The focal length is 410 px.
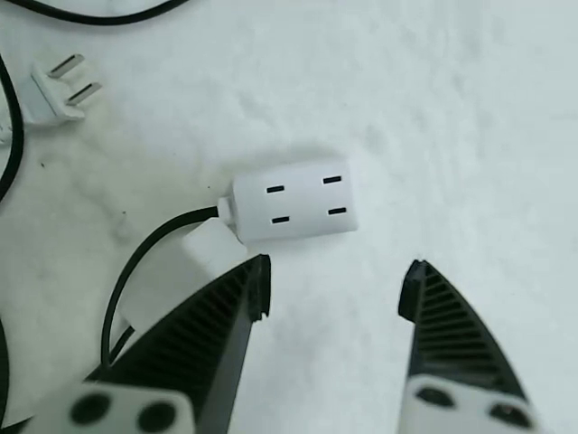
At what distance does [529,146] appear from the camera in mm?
170

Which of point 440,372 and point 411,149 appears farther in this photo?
point 411,149

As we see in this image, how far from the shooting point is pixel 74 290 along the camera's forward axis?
0.18 meters

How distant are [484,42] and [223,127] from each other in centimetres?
11.2

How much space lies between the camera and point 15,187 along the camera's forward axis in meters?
0.18

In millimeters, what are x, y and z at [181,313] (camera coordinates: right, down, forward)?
(-29, 24, 103)

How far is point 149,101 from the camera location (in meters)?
0.17

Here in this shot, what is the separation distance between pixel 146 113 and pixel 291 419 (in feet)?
0.49

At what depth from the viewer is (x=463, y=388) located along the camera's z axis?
0.08m

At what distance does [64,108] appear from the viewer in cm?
16.4

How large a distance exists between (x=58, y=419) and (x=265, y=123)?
129 millimetres

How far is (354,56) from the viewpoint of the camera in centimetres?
16.7

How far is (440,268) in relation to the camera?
0.18 meters

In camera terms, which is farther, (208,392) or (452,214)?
(452,214)

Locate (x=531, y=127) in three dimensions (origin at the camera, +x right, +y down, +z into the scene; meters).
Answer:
(0.097, -0.037, 0.169)

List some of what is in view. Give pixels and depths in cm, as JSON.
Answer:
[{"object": "loose two-prong plug", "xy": [59, 86], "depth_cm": 16.3}]

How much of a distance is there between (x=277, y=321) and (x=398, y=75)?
11.7cm

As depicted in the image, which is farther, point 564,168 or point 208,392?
point 564,168
